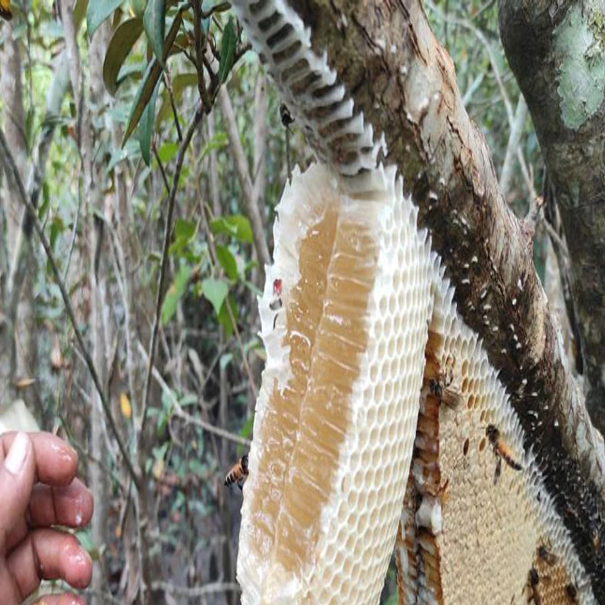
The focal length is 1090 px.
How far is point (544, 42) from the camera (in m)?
0.66
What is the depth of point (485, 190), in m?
0.55
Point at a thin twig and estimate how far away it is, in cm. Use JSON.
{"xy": [164, 257], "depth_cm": 82.0}
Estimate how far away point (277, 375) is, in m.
0.54
